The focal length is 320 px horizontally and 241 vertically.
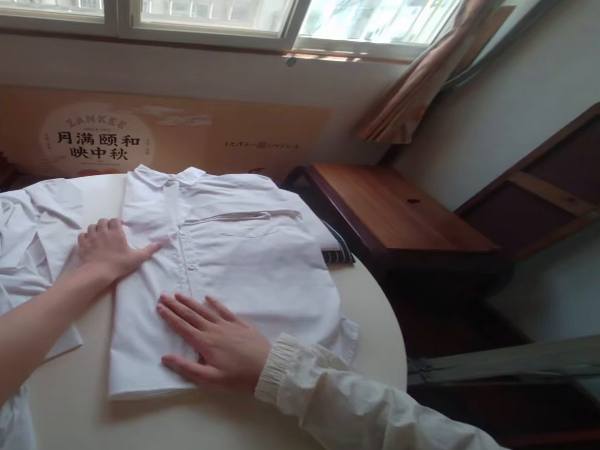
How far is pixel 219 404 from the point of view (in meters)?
0.352

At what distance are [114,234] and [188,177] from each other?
0.311m

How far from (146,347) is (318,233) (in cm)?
40.2

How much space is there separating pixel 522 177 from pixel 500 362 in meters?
0.856

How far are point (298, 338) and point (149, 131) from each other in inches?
53.24

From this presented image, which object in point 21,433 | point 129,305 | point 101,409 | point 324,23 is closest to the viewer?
point 21,433

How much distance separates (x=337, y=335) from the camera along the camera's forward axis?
1.640ft

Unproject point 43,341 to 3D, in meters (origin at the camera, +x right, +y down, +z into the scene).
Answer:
(-0.255, 0.166, 0.264)

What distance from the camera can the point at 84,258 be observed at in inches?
16.69

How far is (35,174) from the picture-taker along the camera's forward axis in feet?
4.168

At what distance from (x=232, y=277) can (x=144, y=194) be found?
30.8cm

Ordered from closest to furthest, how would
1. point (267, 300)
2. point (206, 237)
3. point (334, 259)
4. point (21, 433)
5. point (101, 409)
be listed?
1. point (21, 433)
2. point (101, 409)
3. point (267, 300)
4. point (206, 237)
5. point (334, 259)

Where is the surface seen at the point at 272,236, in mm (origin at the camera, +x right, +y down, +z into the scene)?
(-48, 27, 612)

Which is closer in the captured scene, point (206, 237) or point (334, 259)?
point (206, 237)

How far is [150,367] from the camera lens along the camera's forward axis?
0.355 metres

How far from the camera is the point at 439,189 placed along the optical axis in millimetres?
1615

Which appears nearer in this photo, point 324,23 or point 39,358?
point 39,358

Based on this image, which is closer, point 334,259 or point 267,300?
point 267,300

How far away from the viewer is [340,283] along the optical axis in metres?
0.618

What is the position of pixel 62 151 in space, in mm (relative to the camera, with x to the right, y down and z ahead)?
(-1092, -482, 1237)

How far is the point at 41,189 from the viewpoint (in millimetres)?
540

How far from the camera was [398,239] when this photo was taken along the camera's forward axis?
1271mm

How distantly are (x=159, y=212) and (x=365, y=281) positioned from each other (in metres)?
0.406
